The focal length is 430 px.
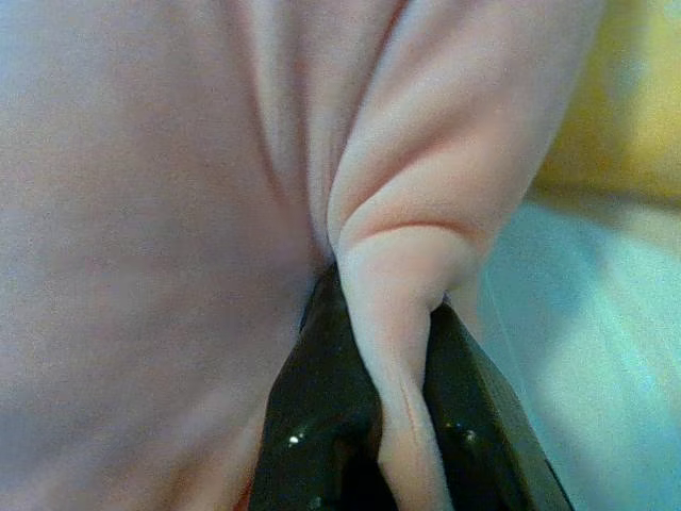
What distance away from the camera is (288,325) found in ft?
0.29

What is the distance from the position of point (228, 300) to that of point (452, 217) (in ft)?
0.15

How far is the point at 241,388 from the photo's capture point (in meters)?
0.09

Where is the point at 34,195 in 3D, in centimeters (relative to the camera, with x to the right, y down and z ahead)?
(-4.7, -0.9, 6.7)

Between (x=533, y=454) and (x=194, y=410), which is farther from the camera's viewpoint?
(x=194, y=410)

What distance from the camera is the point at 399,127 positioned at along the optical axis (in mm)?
70

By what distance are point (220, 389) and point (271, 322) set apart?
0.02 m

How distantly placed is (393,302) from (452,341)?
0.035 ft

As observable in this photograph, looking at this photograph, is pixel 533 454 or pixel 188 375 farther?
pixel 188 375

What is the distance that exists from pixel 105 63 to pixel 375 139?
4.3 cm

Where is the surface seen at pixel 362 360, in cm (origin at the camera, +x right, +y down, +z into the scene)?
(0.3, 1.5, 6.2)

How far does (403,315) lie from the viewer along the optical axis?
6.4 centimetres

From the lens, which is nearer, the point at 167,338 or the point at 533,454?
the point at 533,454

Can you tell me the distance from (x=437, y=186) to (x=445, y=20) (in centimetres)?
2.5

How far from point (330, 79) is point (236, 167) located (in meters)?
0.02

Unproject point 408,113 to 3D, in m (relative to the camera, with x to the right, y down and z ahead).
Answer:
(0.011, -0.022, 0.069)

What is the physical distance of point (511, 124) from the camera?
0.07 m

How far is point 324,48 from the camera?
0.228 ft

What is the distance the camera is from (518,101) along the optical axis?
70mm

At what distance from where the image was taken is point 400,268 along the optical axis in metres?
0.07

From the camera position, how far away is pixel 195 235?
79mm
